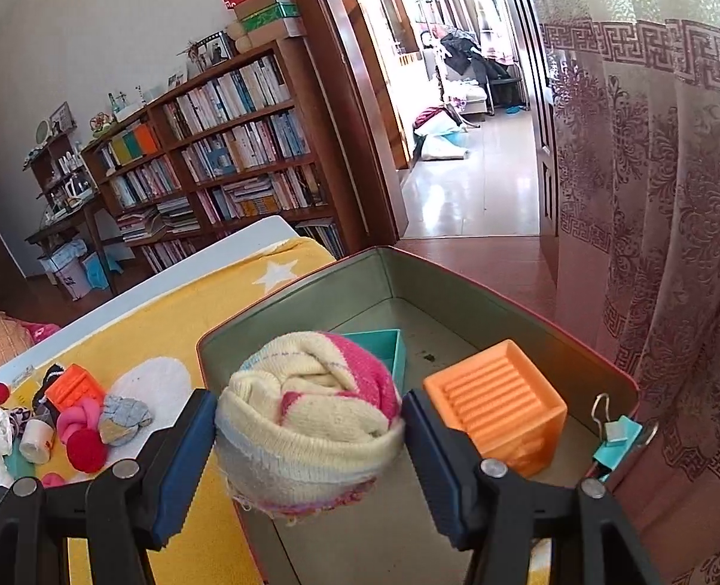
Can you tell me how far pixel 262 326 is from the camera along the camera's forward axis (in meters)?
0.29

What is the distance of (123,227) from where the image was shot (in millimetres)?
2061

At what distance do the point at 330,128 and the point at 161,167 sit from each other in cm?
101.5

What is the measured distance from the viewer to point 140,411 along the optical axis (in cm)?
27.2

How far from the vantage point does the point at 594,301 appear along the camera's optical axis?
2.358ft

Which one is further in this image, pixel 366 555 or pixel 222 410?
pixel 366 555

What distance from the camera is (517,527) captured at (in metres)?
0.06

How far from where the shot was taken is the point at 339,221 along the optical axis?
1.64 m

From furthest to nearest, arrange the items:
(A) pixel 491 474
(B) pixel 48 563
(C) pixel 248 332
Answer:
(C) pixel 248 332 → (A) pixel 491 474 → (B) pixel 48 563

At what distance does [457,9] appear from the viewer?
138.55 inches

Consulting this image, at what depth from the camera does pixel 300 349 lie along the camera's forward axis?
4.57 inches

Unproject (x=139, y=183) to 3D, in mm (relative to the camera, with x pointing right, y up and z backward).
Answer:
(-1344, 691, -1906)

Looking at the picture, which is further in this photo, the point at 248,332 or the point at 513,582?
the point at 248,332

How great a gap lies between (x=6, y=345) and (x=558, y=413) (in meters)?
1.66

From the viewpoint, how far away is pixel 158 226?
6.559ft

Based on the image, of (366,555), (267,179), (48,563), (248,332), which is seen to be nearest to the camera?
(48,563)

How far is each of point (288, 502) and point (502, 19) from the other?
14.858 feet

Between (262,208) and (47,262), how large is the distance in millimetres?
2342

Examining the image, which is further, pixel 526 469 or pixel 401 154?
pixel 401 154

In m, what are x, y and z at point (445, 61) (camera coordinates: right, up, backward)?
(1.077, 2.628, -3.554)

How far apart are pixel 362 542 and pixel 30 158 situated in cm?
348.8

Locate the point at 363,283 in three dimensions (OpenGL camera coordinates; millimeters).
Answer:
(3, 8, -325)

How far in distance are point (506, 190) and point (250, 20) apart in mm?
1758
